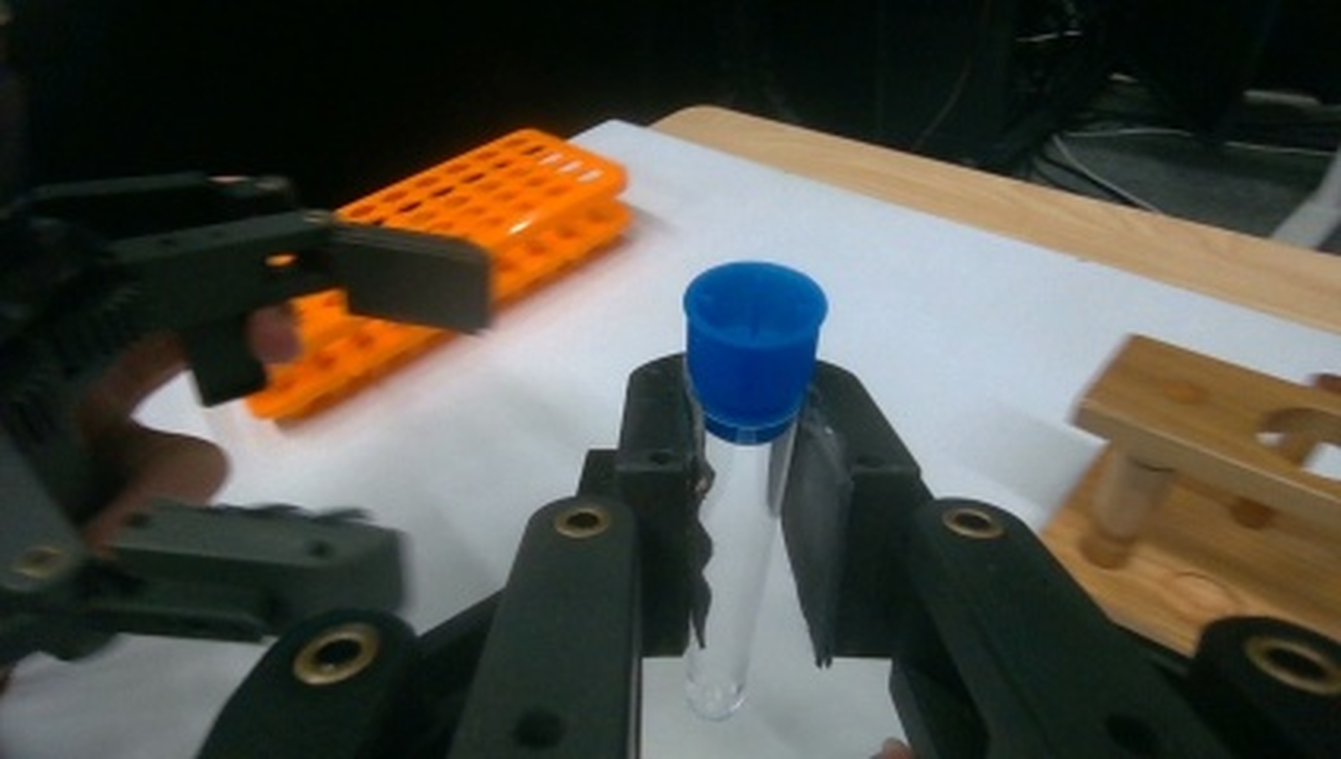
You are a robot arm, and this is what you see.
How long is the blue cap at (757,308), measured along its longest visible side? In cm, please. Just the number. 1.8
